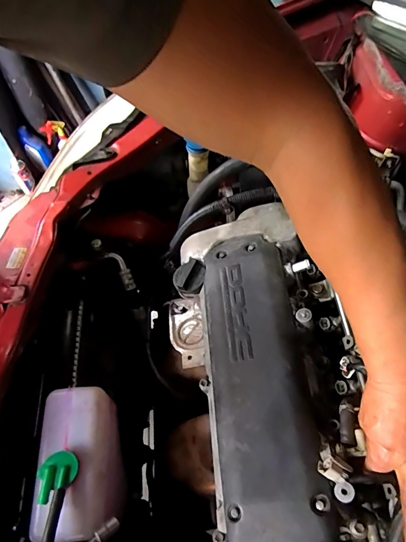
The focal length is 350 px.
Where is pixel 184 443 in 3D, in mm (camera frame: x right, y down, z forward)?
(-29, 279, 541)

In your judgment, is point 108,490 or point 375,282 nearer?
point 375,282

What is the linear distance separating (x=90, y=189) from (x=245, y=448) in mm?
479

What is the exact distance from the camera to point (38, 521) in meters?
0.357

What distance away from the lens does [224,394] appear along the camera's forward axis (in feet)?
1.368

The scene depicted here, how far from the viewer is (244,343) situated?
1.449ft

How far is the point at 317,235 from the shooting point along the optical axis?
279mm

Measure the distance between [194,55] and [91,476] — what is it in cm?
42.0

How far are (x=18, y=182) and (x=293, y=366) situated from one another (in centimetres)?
161.4

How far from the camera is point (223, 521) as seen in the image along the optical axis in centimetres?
35.4

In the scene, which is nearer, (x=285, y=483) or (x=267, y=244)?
(x=285, y=483)

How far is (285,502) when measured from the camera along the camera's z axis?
1.067 ft

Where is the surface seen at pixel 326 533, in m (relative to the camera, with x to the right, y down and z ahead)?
(0.121, 0.256, 0.308)

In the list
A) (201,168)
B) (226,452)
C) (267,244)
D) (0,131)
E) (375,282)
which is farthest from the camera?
(0,131)

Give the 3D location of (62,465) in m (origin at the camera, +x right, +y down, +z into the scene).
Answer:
(-0.159, 0.222, 0.382)

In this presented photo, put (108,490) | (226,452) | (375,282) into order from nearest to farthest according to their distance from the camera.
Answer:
(375,282)
(226,452)
(108,490)

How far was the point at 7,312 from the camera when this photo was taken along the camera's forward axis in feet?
1.635

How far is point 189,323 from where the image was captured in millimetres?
603

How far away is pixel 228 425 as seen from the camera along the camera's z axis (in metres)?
0.395

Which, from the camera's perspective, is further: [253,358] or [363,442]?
[253,358]

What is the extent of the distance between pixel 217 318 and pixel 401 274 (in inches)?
10.02

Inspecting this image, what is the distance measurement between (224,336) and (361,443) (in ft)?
0.665

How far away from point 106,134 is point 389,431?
2.138 feet
